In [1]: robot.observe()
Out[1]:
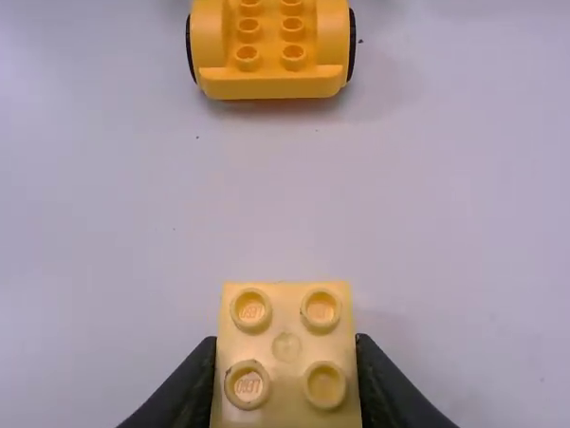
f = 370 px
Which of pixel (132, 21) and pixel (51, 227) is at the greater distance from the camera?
pixel (132, 21)
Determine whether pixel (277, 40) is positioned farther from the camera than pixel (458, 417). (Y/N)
Y
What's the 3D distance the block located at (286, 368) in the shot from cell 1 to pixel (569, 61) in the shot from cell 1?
17.6 cm
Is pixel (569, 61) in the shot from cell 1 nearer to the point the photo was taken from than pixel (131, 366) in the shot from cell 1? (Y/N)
N
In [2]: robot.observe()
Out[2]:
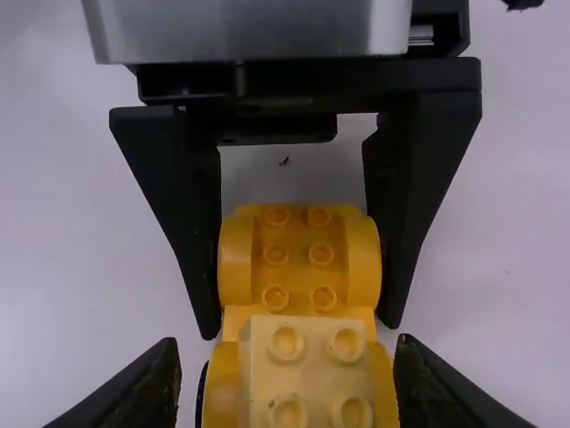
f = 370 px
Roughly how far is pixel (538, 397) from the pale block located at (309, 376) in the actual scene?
9.2 cm
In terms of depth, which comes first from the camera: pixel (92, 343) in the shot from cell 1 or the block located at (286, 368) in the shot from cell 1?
the block located at (286, 368) in the shot from cell 1
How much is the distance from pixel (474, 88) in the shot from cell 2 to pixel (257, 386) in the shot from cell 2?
9.5 cm
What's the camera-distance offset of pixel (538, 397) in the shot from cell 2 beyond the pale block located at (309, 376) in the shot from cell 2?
3.7 cm
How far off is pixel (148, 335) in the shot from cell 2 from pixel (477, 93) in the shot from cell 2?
14.0 cm
